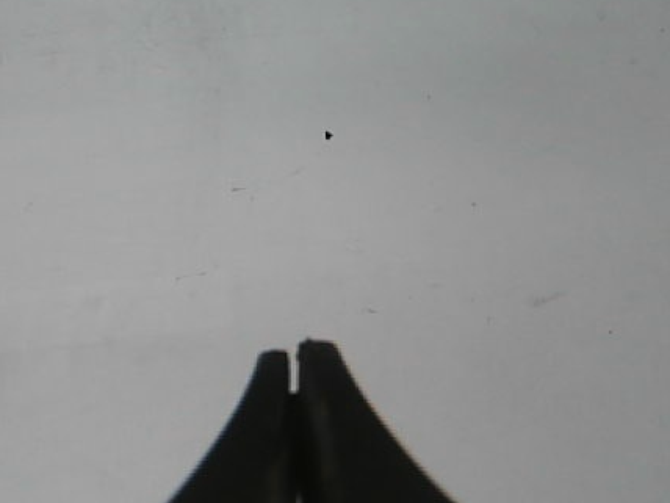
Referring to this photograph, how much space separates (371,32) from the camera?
0.44 meters

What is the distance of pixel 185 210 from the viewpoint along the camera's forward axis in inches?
15.51

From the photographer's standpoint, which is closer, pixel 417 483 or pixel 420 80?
pixel 417 483

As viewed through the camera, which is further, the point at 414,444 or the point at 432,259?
the point at 432,259

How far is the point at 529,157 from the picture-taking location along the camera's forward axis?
410 millimetres

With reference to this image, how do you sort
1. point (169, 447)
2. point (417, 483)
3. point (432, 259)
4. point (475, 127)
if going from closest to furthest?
point (417, 483), point (169, 447), point (432, 259), point (475, 127)

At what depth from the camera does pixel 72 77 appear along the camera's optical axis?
428 millimetres

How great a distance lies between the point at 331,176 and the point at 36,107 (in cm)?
17.0

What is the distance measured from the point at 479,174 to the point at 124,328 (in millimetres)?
196

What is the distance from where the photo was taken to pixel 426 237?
39.0 cm

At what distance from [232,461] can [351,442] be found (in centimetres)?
1.3

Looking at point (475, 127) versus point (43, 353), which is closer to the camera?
point (43, 353)

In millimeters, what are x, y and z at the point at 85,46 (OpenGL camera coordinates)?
(-146, 120, -437)

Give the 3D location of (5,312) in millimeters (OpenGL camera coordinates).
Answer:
(-160, -30, -370)

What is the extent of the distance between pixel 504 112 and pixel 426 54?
2.23 inches

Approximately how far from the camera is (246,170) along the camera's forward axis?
1.327 ft

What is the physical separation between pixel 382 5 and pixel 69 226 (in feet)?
0.72

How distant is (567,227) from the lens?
393 mm

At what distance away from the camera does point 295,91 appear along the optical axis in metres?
0.43

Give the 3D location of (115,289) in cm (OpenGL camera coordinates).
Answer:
(-10.8, -1.8, -37.6)

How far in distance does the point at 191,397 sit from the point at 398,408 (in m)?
0.09

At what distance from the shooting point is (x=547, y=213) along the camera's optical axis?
39.6 cm

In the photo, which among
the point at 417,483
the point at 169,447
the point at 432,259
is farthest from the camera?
the point at 432,259
